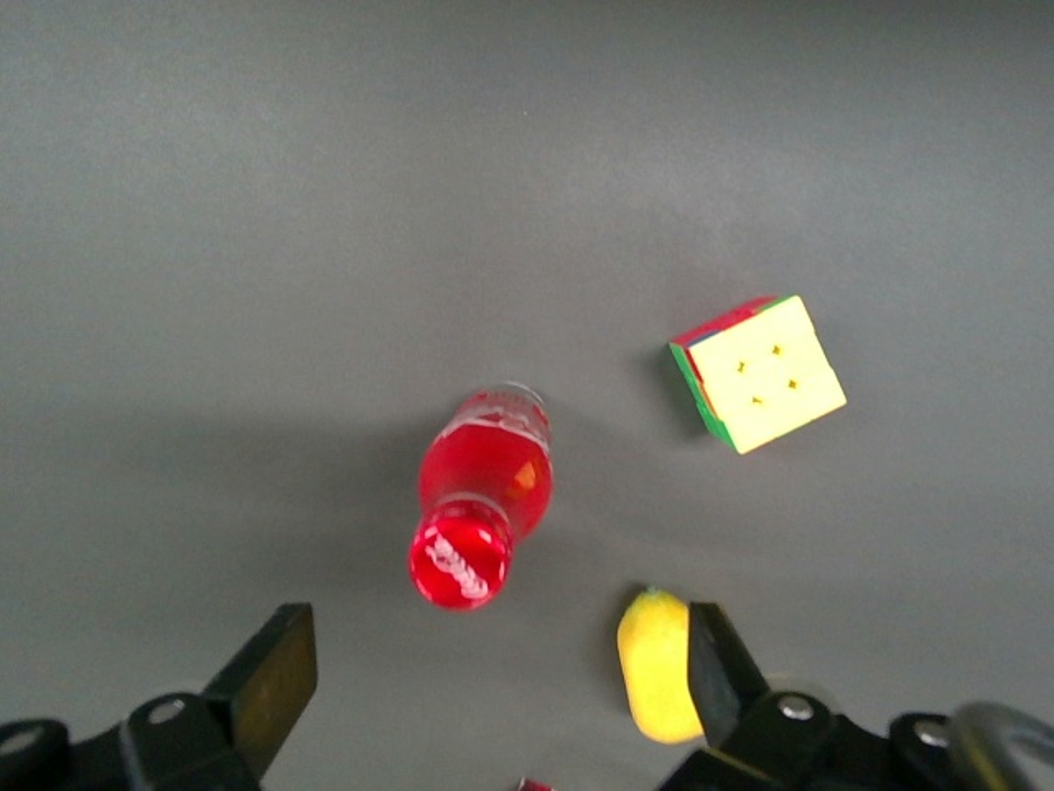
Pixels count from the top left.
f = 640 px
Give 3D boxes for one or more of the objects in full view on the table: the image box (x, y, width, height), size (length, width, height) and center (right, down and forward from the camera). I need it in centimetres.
1. red bottle: [408, 382, 144, 228], [4.5, 4.1, 18.5], [-1.3, 2.4, 26.2] cm

